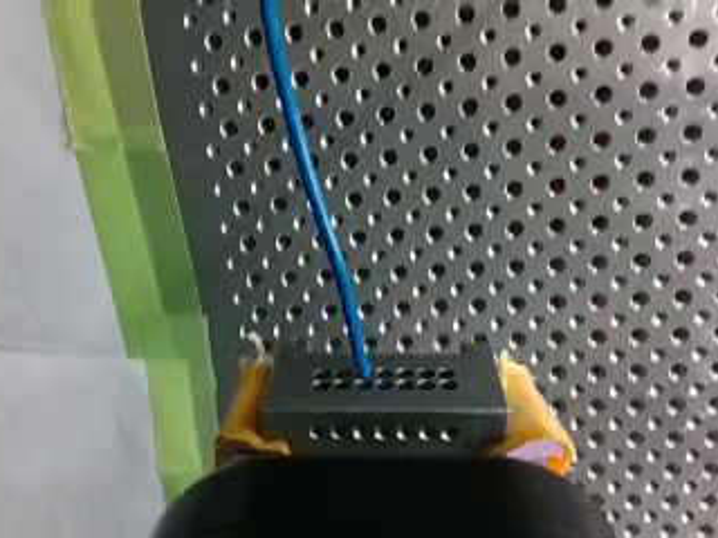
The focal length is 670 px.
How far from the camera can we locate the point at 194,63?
0.336 meters

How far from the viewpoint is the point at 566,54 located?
30.8 cm

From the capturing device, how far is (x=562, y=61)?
1.011ft

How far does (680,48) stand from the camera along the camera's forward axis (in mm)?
299

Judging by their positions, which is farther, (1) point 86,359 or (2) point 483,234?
(1) point 86,359

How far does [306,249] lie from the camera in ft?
1.172

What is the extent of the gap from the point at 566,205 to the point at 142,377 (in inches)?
10.17

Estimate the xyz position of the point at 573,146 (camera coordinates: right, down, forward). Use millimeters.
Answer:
(101, -58, 319)

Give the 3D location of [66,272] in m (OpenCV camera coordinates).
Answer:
(-0.165, 0.002, 0.386)

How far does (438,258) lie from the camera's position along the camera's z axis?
0.348m

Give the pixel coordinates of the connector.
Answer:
[384,393]

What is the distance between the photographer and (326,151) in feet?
1.111

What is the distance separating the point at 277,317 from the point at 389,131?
0.119 meters

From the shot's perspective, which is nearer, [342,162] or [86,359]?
[342,162]

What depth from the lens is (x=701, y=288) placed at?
0.331 metres

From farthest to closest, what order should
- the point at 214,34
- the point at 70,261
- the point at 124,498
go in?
the point at 124,498, the point at 70,261, the point at 214,34

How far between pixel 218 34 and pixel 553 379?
0.244m

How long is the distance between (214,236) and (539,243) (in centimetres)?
17.0
